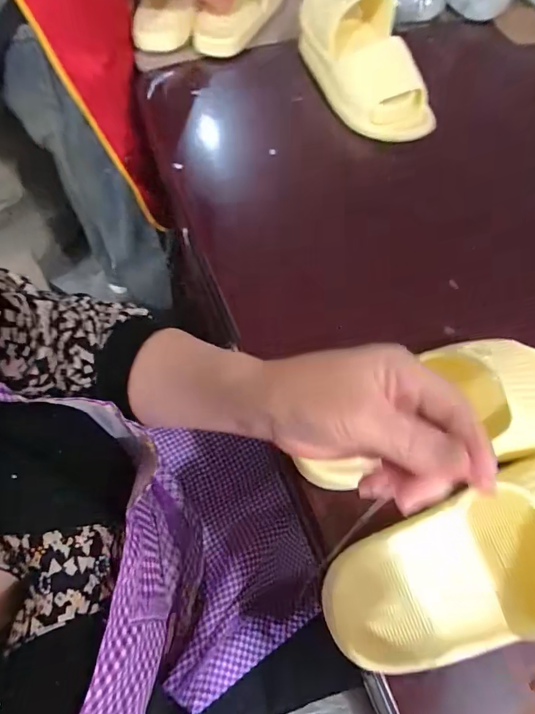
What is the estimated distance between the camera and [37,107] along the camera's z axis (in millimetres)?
587

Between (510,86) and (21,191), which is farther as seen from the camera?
(21,191)

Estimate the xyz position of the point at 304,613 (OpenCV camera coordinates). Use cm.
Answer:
(4.6, 33.1, 54.1)

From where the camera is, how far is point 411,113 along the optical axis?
523 mm

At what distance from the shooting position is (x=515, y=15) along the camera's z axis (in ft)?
2.14

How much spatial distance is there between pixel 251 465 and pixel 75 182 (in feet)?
1.93

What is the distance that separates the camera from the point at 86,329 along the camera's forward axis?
0.32 meters

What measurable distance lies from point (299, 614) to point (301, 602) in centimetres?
1.5

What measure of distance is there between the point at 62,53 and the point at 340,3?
38.1 centimetres

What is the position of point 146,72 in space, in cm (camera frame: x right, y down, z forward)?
(-17.6, -41.0, 60.0)

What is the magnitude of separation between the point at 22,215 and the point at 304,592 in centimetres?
102.7

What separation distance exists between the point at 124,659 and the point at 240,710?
14.55 inches

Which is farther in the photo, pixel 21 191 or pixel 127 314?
pixel 21 191

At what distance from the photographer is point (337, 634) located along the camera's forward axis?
0.28m

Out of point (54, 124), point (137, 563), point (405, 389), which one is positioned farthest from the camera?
point (54, 124)

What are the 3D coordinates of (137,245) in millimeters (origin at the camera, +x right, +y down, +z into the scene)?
(-267, -227, 854)

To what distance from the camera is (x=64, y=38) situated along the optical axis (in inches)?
21.54

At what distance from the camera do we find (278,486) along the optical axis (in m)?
0.62

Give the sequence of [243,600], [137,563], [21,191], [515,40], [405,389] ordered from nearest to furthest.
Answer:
[405,389], [137,563], [243,600], [515,40], [21,191]

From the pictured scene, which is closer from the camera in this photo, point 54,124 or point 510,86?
point 54,124

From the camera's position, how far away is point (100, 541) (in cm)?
24.9

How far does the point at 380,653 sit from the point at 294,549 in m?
0.31

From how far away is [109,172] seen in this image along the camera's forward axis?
680 millimetres
